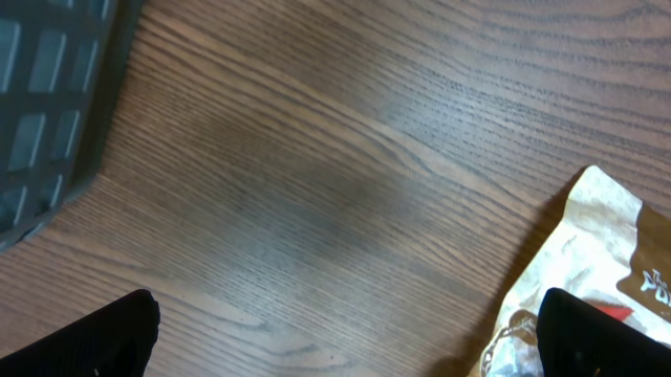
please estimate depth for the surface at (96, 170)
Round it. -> about 0.22 meters
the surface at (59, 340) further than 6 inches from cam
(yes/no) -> no
